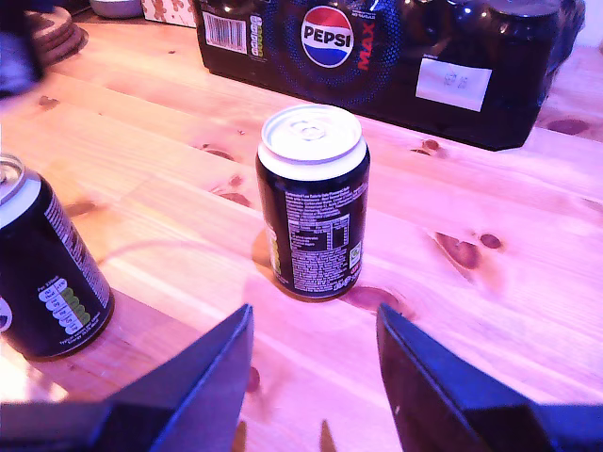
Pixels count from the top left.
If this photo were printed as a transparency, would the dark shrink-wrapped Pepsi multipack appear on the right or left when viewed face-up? right
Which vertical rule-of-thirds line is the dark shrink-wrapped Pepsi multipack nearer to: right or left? right
